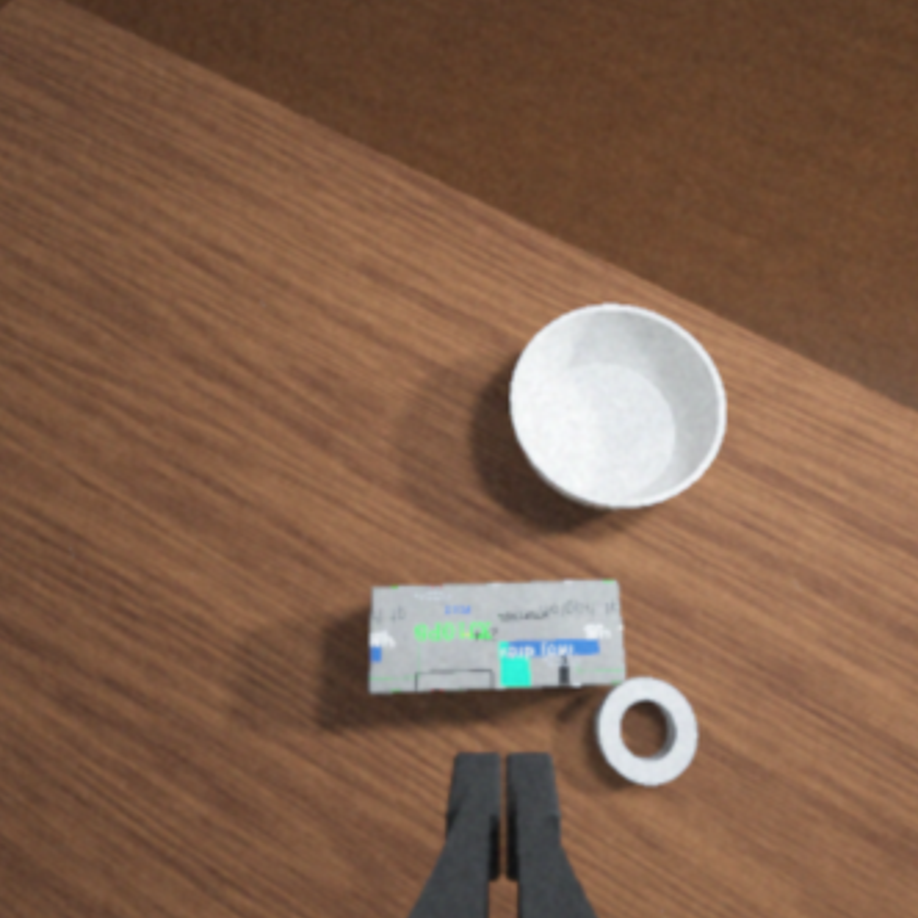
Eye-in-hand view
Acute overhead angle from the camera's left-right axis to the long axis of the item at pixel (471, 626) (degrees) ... 1°
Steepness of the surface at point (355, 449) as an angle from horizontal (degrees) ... 0°
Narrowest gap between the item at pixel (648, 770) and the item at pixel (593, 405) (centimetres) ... 9 cm
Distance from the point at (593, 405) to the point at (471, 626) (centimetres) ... 17 cm
